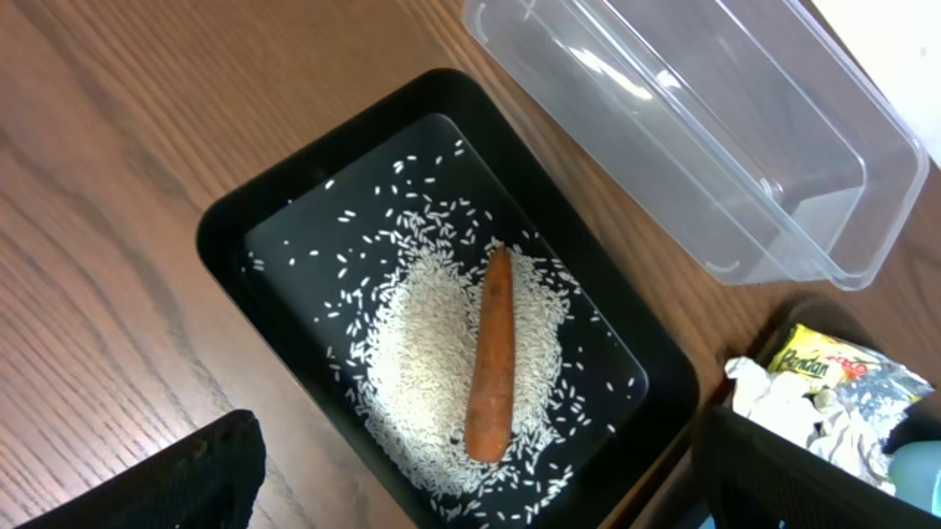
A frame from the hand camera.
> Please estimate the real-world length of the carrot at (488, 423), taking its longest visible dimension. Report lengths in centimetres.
Taking its longest dimension, the carrot at (488, 423) measures about 12.6 centimetres.
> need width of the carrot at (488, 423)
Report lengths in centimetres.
To grasp the carrot at (488, 423), the gripper must open about 2.2 centimetres.
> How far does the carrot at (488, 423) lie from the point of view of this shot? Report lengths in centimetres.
From where the picture was taken, the carrot at (488, 423) is about 27.2 centimetres away.
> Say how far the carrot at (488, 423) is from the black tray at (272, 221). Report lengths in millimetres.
The black tray at (272, 221) lies at a distance from the carrot at (488, 423) of about 174 millimetres.
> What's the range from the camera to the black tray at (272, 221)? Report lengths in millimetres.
From the lens, the black tray at (272, 221) is about 284 millimetres away.
